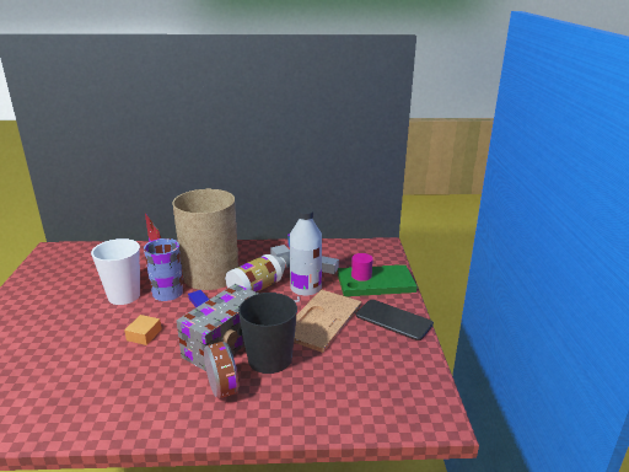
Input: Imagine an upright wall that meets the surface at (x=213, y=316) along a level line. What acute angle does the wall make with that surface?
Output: 90 deg
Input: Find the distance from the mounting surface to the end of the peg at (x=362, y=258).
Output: 4.4 centimetres
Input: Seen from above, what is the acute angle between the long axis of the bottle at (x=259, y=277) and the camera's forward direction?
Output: 44 deg
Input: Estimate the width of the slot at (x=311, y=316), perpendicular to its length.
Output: 3.0 centimetres
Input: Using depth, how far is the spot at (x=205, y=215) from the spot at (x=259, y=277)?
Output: 16.7 centimetres
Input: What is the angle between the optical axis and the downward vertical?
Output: 63 deg
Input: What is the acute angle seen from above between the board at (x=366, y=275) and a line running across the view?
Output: 7 deg
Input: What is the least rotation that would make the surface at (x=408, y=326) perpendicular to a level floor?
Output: 89 deg
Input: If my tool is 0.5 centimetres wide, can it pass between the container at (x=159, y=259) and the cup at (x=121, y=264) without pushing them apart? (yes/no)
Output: Yes
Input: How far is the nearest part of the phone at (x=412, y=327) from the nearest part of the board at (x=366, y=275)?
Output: 2.5 centimetres
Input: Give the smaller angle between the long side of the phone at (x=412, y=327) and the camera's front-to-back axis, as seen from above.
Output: 56 deg
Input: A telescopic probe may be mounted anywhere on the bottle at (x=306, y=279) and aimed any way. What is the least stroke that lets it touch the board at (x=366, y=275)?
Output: 4.2 centimetres
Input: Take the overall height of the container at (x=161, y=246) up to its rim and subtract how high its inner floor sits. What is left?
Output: 10.9 centimetres
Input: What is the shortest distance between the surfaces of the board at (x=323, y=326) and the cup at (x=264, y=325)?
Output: 2.0 centimetres
